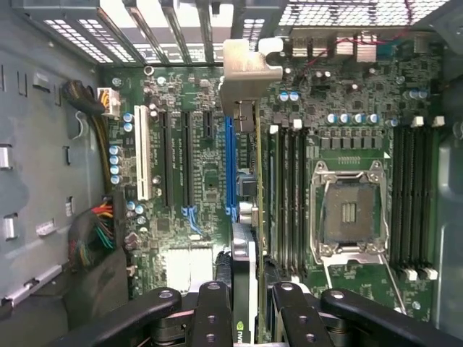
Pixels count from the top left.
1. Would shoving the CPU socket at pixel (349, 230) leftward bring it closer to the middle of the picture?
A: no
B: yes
B
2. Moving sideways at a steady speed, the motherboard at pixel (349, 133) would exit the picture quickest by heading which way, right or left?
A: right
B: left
A
